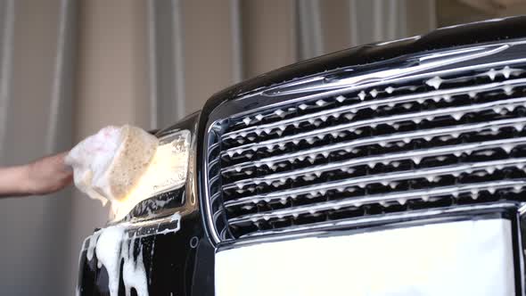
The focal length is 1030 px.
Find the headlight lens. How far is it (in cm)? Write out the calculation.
Location: (160, 172)
Opposite edges: (114, 220), (191, 136)
Apparent size = sqrt((191 - 114)**2 + (220 - 136)**2) = 114 px
True size ~ 21.4 cm
Distance from the camera = focal length * true size / apparent size = 1030 * 21.4 / 114 = 193.4 cm
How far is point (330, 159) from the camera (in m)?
1.669
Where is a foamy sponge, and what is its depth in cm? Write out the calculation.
Location: (111, 161)
Opposite edges: (75, 184), (153, 135)
Apparent size = sqrt((153 - 75)**2 + (184 - 135)**2) = 92 px
True size ~ 17.5 cm
Distance from the camera = focal length * true size / apparent size = 1030 * 17.5 / 92 = 195.9 cm
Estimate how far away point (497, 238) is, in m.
1.475
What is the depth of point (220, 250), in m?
1.728
